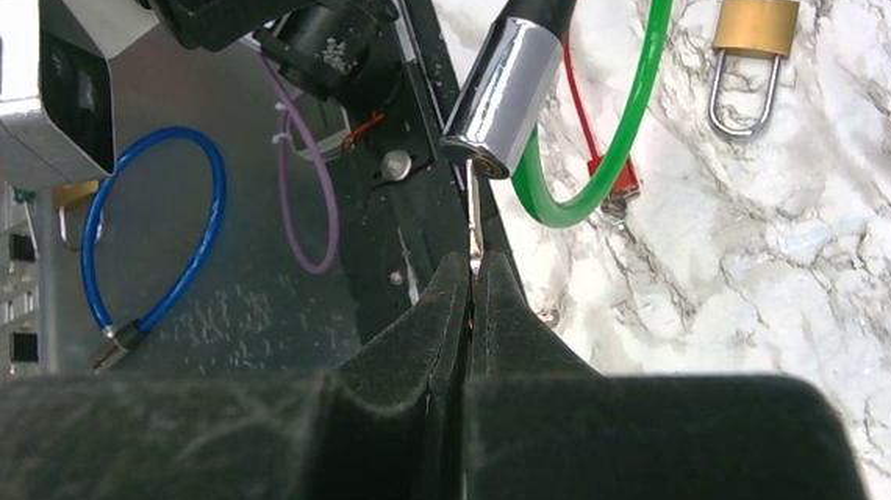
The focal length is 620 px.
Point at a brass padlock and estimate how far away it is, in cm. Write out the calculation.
Pixel: (755, 25)
Opposite edges: (717, 59), (778, 73)
Apparent size = √((778 - 717)² + (73 - 59)²) = 63 px
Real size ≈ 4.7 cm
Depth = focal length · real size / apparent size = 620 · 4.7 / 63 = 46.3 cm
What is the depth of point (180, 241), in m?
0.621
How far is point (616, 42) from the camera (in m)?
0.523
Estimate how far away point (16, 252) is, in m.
0.680
